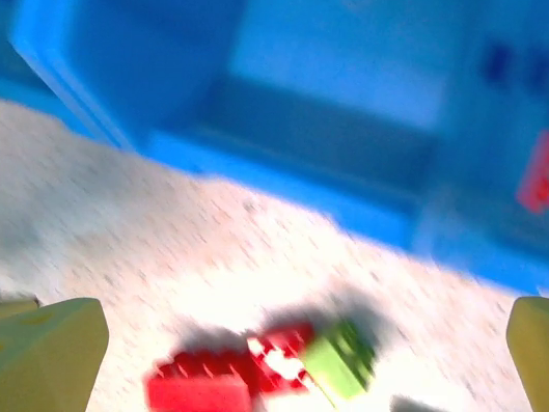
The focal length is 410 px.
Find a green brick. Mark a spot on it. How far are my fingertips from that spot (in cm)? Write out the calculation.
Where the fingertips would meet: pixel (305, 318), depth: about 9.3 cm
Green brick: pixel (337, 360), depth: about 19.5 cm
Ahead = object depth - fingertip depth = 19.5 - 9.3 = 10.2 cm
Right of the fingertips: about 1.7 cm
Down from the fingertips: about 5.9 cm
Straight-line distance = sqrt(ahead^2 + right^2 + down^2) = sqrt(10.2^2 + 1.7^2 + 5.9^2) = 11.9 cm
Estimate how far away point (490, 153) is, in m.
0.102
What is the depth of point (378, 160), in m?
0.217
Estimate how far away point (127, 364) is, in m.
0.269
